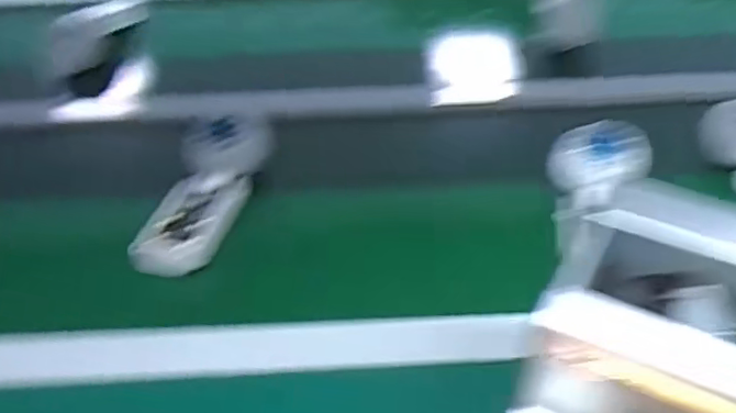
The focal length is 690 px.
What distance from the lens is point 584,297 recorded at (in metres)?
0.314

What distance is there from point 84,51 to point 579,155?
2.124 ft

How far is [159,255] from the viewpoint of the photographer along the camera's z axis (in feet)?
1.784

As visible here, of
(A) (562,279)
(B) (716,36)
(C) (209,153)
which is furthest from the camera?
(B) (716,36)

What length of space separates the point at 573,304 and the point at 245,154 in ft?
1.263

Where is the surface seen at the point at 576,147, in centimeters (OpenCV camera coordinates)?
(18.0, -5.1, 59.8)

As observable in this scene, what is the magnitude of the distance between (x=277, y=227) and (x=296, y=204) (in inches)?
1.73

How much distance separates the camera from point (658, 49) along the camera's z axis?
103.8 cm

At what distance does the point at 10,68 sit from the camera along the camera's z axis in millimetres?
1174

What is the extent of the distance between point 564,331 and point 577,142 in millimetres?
322

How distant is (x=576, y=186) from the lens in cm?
59.2

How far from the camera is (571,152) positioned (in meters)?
0.598

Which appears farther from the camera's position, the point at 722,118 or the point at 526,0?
the point at 526,0

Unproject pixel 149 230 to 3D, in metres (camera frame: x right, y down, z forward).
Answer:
(-0.171, 0.018, 0.541)

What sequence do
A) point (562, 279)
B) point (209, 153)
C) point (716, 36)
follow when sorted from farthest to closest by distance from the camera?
point (716, 36)
point (209, 153)
point (562, 279)

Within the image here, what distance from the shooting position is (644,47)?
1.038m

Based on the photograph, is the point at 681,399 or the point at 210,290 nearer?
the point at 681,399

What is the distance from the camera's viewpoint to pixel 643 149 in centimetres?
58.1

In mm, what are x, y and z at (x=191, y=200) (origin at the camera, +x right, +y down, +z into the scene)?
(-149, -5, 584)

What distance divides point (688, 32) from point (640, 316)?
854 mm

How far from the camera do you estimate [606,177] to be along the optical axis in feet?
1.908

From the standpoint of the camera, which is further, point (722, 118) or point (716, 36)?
point (716, 36)

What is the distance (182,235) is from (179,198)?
47 mm
